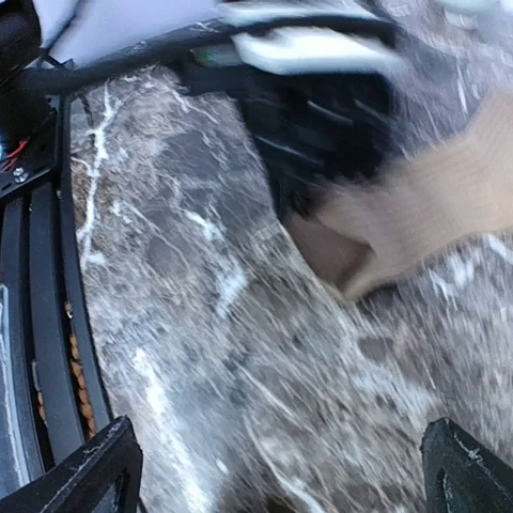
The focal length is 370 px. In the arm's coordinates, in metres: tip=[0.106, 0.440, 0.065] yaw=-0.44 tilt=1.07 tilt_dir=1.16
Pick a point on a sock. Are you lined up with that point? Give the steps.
Sock: at (464, 182)
Going straight down, the gripper lands at: (291, 458)
Error right in the image ~ 0.118 m
Error up in the image ~ 0.157 m
Image right, in the arm's axes = (cos(yaw), sin(yaw)) = (cos(-0.44), sin(-0.44)) = (0.905, -0.426)
Image up, in the arm's axes = (-sin(yaw), cos(yaw)) = (0.426, 0.905)
Move = error right * image right + error up * image up = 0.118 * (0.905, -0.426) + 0.157 * (0.426, 0.905) = (0.174, 0.092) m
Goal = tip + move = (0.106, 0.440) + (0.174, 0.092) = (0.280, 0.532) m
Length of the move = sqrt(0.174**2 + 0.092**2) = 0.197 m
Lined up (within 0.02 m)? 0.197 >= 0.02, so no
